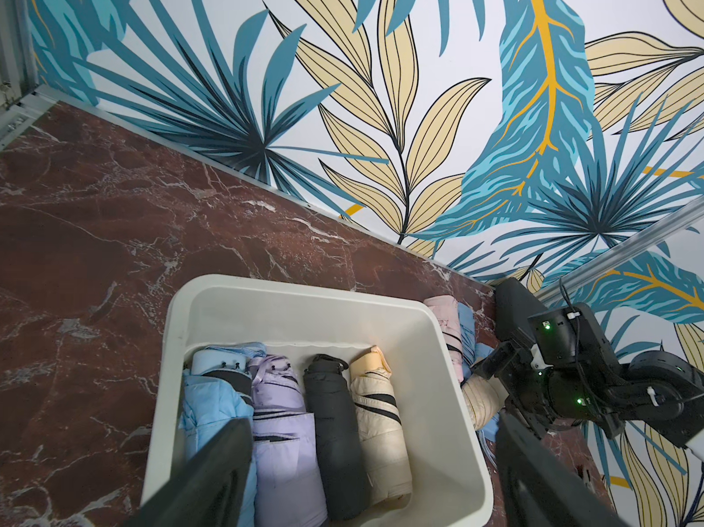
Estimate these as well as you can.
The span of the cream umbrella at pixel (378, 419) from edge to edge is 5.2 cm.
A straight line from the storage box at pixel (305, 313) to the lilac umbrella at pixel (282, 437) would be 11.8 cm long.
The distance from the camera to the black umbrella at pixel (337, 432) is 34.0 cm.
